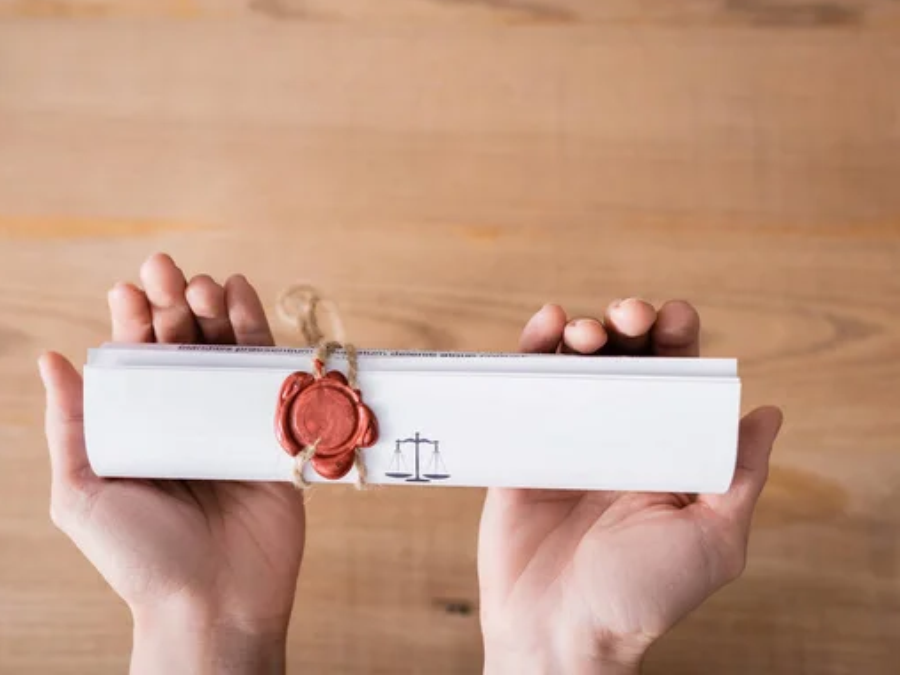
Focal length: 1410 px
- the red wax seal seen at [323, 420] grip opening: 1.3 inches
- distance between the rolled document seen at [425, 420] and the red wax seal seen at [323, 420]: 1.3 inches
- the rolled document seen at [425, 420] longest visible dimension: 8.4 inches
